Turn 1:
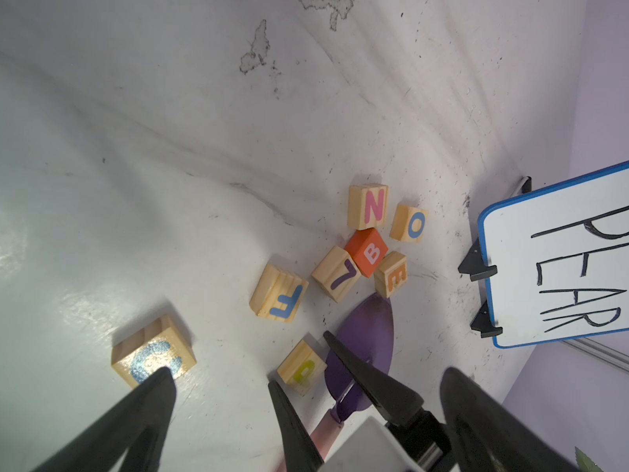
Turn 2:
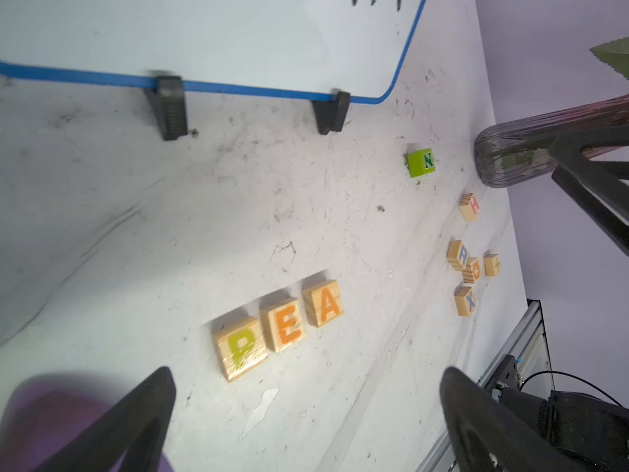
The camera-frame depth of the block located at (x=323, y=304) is 225 mm.
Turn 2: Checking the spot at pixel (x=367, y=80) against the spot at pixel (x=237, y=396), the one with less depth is the spot at pixel (x=237, y=396).
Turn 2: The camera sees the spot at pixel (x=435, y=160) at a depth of 387 mm.
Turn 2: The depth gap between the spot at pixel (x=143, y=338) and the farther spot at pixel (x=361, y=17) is 48 mm.
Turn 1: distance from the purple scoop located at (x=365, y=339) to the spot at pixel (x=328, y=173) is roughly 141 mm
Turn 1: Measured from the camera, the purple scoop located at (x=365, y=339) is 236 mm away.
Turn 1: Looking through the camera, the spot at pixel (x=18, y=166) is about 101 mm away.
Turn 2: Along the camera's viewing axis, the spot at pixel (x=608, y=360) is 563 mm out.
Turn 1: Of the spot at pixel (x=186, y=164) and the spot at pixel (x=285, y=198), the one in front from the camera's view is the spot at pixel (x=186, y=164).
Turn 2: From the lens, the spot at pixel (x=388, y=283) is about 301 mm away.
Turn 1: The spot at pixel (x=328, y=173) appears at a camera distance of 188 mm.
